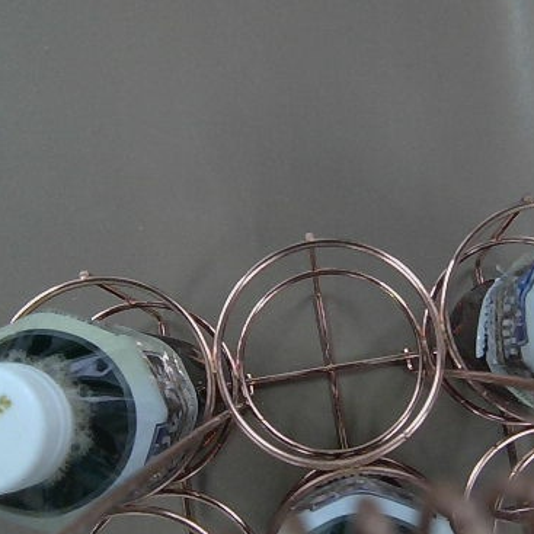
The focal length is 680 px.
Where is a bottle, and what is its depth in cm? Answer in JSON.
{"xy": [57, 405], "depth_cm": 15.6}
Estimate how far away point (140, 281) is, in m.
0.372
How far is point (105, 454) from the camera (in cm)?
18.3
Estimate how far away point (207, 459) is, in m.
0.308
